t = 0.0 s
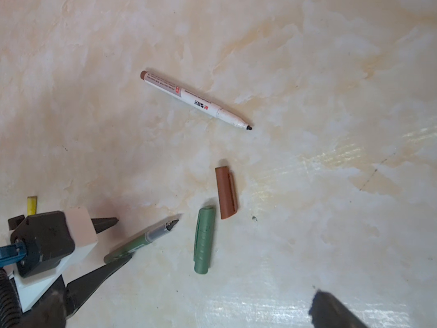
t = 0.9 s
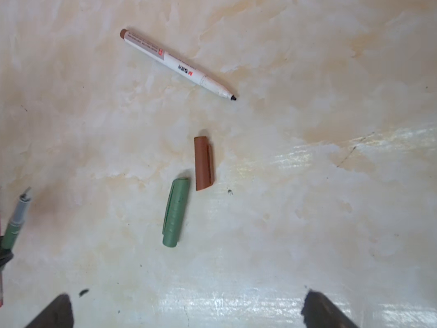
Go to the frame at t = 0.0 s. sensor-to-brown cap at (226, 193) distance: 0.239 m
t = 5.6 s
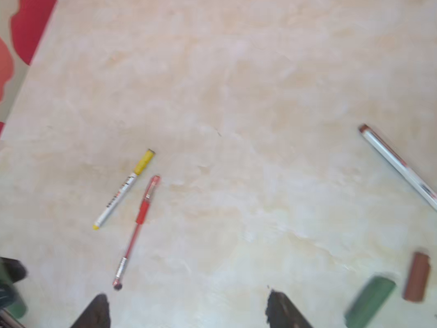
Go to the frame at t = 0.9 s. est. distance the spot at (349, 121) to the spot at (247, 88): 0.075 m
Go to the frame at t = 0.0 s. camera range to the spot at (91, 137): 0.332 m
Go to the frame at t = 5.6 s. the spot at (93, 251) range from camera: 0.406 m
